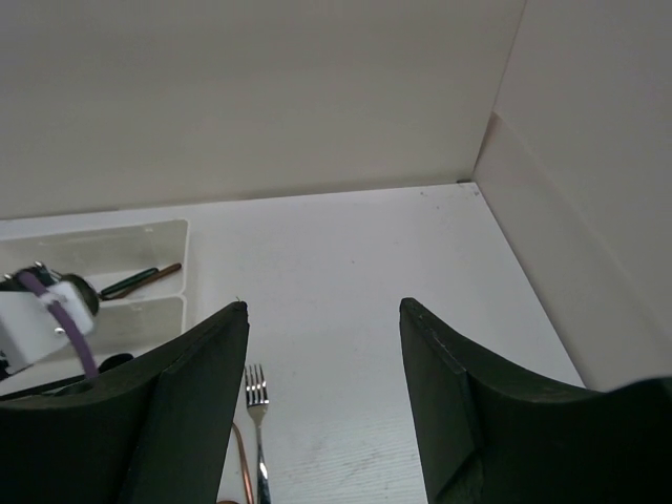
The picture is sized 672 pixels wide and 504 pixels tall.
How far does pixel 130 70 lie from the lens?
56.1 centimetres

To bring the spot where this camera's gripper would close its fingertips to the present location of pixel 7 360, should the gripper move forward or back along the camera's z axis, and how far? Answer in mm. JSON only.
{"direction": "forward", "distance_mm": 117}

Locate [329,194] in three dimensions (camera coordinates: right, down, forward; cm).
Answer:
(-1.6, -11.1, 76.5)

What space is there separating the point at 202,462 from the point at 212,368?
2.2 centimetres

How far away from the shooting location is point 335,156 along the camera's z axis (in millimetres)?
723

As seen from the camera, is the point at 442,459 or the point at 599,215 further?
the point at 599,215

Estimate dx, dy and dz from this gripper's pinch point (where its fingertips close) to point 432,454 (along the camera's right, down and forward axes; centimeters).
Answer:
(2.8, 2.9, -4.9)

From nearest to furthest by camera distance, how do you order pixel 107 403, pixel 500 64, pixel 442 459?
pixel 107 403
pixel 442 459
pixel 500 64

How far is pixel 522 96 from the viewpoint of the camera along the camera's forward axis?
2.014 ft

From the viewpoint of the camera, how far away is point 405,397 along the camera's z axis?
20.27 inches

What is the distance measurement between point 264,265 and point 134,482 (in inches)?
23.19

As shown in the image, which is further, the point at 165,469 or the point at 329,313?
the point at 329,313

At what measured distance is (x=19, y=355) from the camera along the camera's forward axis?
260mm

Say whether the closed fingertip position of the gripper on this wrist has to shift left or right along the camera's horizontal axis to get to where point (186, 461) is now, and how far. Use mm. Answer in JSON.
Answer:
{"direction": "left", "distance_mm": 27}

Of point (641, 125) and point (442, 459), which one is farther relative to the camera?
point (641, 125)

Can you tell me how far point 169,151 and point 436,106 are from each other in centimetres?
43.8

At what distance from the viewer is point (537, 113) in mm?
587

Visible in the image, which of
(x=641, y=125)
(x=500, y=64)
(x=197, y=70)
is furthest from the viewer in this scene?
(x=500, y=64)

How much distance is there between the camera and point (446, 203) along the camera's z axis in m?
0.75

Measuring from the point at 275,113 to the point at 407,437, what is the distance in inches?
19.48

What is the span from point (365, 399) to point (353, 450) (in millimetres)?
63

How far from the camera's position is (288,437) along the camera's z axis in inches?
18.94

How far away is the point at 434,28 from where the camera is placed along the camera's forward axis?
0.58 metres

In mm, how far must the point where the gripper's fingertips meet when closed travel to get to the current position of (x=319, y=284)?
481

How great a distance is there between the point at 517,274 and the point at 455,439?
0.62 meters

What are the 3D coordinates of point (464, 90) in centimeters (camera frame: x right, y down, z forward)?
(20.3, -26.3, 66.1)

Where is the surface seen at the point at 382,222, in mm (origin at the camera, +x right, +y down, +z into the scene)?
(77, -57, 717)
